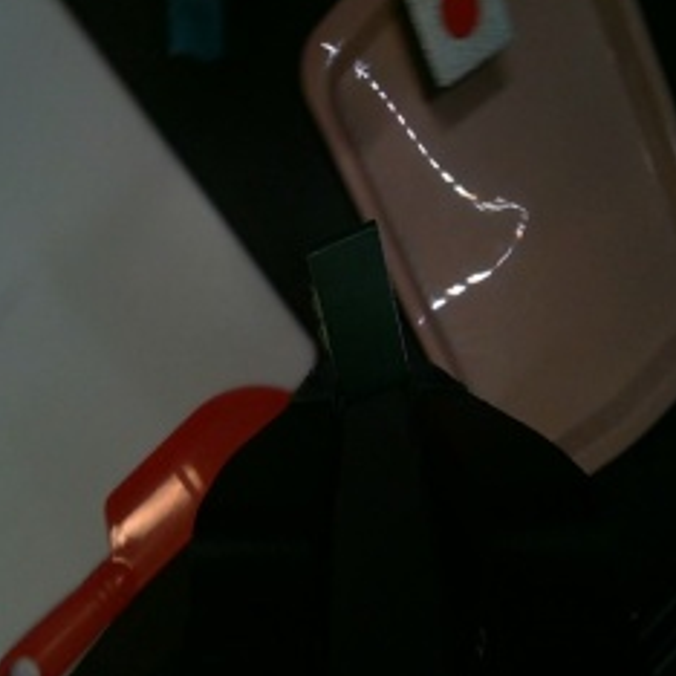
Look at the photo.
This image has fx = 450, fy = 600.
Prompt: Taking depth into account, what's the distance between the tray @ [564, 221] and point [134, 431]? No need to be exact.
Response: 242 mm

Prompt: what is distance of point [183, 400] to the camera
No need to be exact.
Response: 238 mm

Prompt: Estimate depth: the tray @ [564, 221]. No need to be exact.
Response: 234 mm

